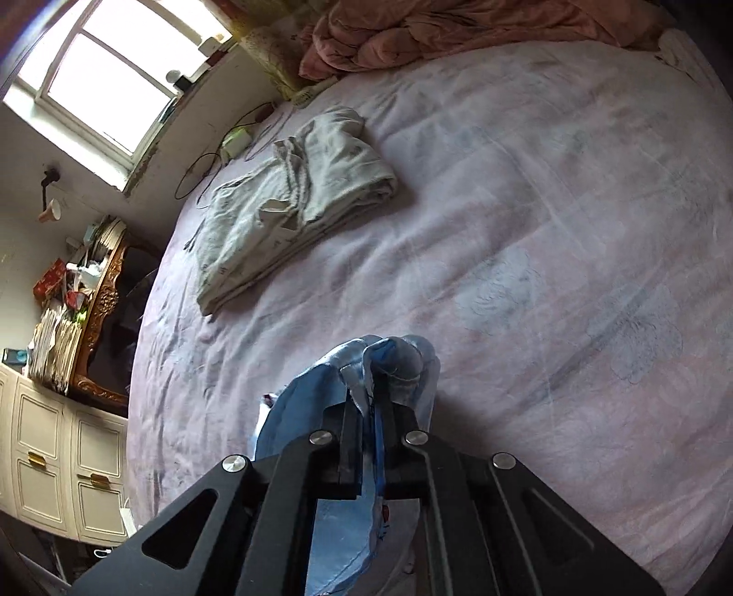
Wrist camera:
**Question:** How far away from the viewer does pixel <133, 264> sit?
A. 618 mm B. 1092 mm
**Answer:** B

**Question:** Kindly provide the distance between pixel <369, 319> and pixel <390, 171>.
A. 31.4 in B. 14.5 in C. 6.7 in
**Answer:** C

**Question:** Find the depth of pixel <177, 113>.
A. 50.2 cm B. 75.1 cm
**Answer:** B

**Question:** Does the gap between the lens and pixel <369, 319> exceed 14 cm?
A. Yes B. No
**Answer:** A

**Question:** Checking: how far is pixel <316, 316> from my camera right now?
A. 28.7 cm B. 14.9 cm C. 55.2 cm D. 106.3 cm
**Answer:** A

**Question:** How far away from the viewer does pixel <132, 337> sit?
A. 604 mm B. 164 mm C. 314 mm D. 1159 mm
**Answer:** D

